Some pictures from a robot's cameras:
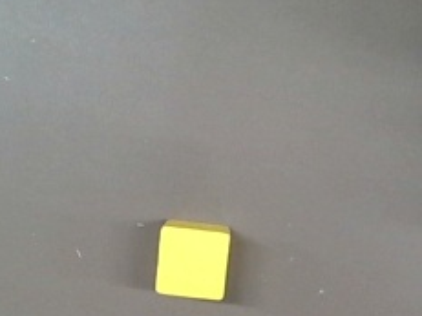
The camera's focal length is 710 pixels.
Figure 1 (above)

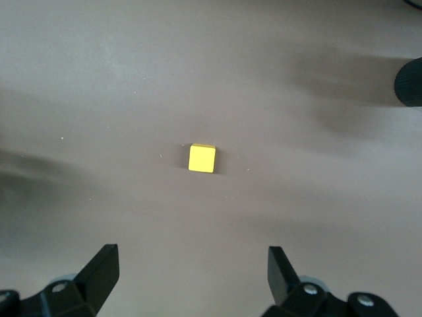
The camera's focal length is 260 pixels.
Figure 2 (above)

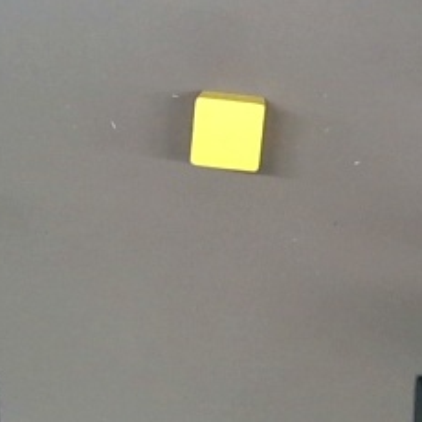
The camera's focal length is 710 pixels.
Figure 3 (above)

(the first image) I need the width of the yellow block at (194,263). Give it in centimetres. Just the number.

5.1

